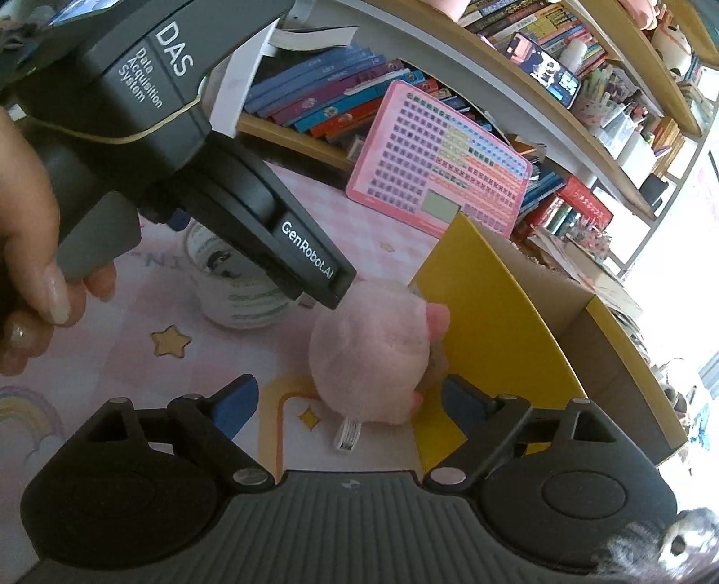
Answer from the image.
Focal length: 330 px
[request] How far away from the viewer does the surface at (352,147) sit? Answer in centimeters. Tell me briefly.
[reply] The surface at (352,147) has a depth from the camera of 50.0 cm.
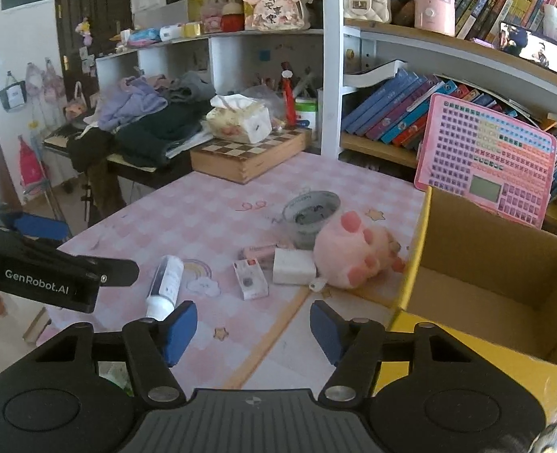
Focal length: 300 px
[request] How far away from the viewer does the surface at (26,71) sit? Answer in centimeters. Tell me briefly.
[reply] The surface at (26,71) has a depth from the camera of 151.8 cm.
